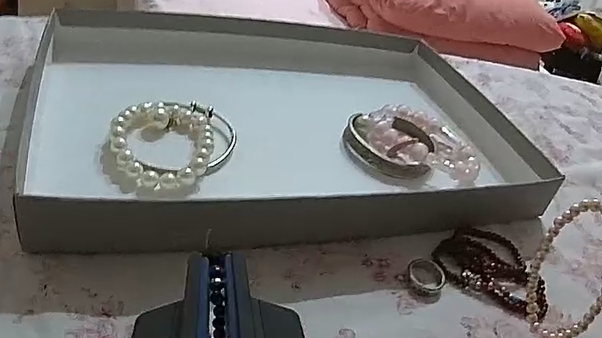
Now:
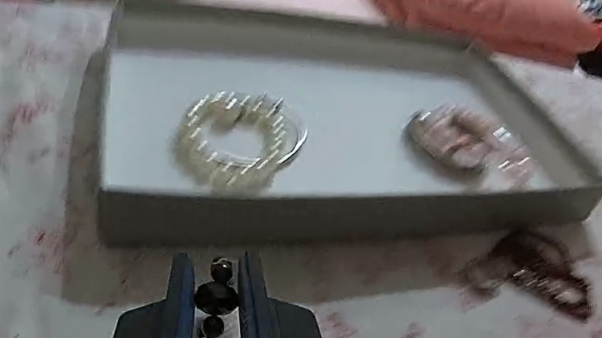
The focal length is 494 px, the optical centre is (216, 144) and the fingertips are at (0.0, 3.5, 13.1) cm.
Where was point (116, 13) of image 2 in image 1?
[51, 25]
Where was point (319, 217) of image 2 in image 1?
[249, 220]
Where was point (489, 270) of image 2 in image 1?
[430, 271]
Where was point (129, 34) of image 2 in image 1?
[65, 46]
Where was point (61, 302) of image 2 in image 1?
out of view
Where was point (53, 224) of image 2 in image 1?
out of view
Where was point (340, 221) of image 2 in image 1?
[265, 224]
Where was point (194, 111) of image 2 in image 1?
[122, 119]
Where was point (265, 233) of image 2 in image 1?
[192, 238]
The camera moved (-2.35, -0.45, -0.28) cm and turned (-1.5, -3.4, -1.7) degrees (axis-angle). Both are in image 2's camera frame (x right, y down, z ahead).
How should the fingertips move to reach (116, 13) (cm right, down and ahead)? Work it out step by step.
Match in image 1: (51, 25)
Lens distortion: too large to triangulate
Depth ≈ 33.7 cm
Right of the camera ≈ -7.0 cm
Down from the camera ≈ -9.3 cm
Offset = (right, down, depth) - fingertips = (-7.0, -9.3, 33.7) - (0.0, 3.5, 13.1) = (-7.0, -12.8, 20.6) cm
Between the fingers? no
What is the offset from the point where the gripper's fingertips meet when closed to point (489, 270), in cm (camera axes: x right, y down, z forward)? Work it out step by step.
Match in image 1: (430, 271)
Lens distortion: too large to triangulate
Depth ≈ 23.1 cm
Right of the camera ≈ 14.8 cm
Down from the camera ≈ 6.8 cm
Offset = (right, down, depth) - fingertips = (14.8, 6.8, 23.1) - (0.0, 3.5, 13.1) = (14.8, 3.3, 10.0) cm
Between the fingers? no
